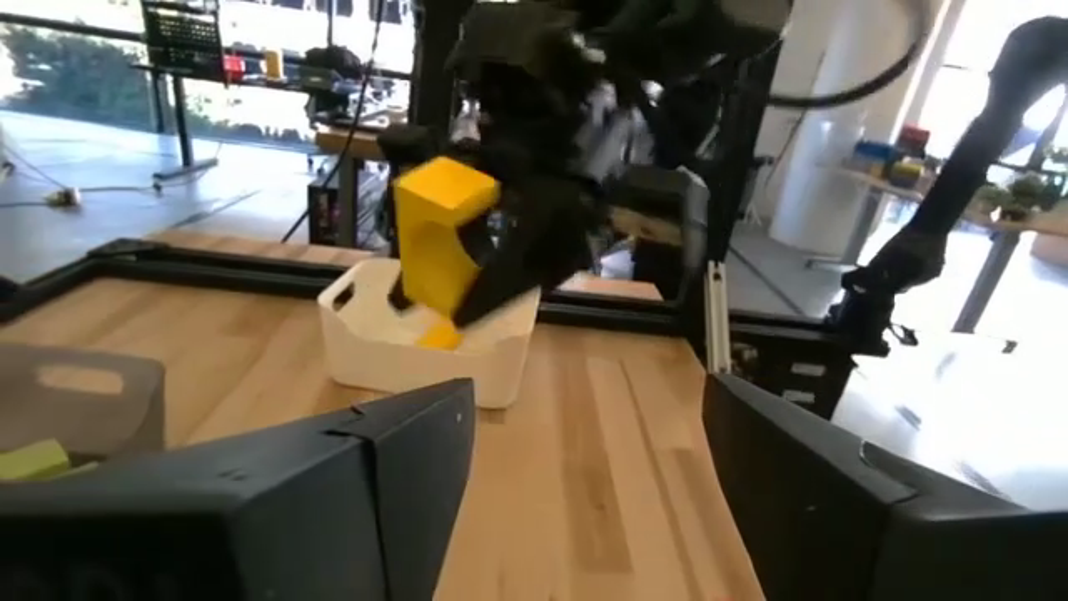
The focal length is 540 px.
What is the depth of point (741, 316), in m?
0.742
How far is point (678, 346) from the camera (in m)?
0.677
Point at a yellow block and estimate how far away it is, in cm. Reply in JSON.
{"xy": [446, 192], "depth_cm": 24.1}
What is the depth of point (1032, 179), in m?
2.914
